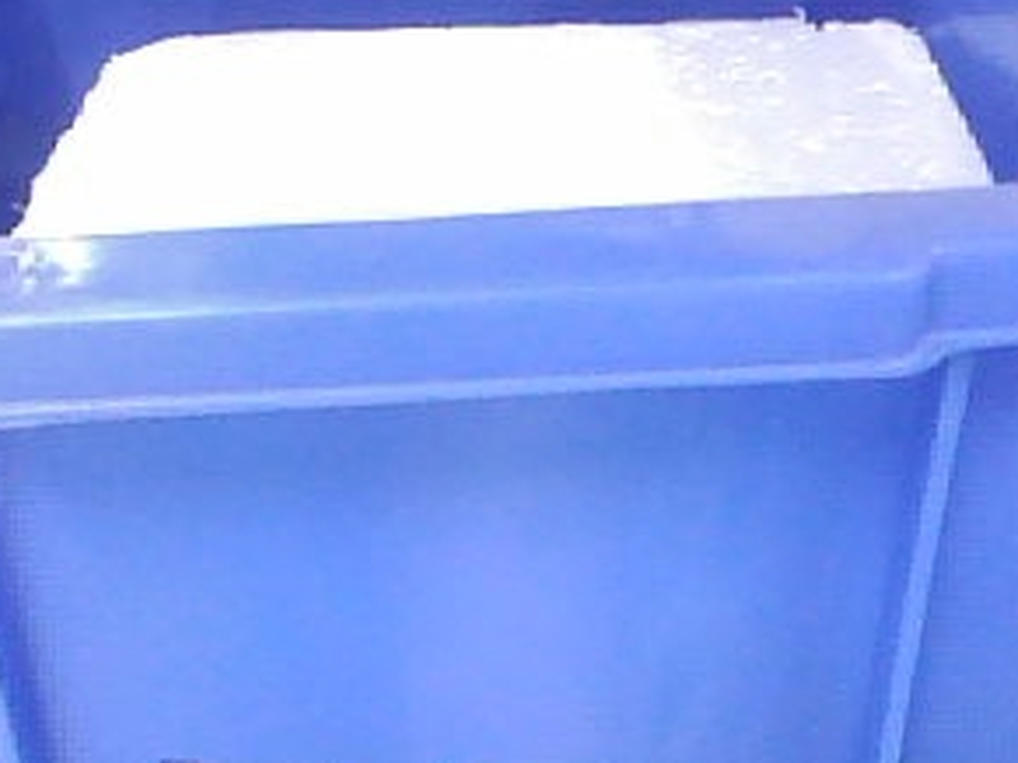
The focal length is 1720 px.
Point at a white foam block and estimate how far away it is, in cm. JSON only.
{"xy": [414, 120], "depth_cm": 48.1}
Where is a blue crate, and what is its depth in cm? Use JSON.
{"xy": [988, 558], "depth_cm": 25.6}
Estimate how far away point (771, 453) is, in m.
0.242
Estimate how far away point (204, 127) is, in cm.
49.3
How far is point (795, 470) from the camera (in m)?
0.244
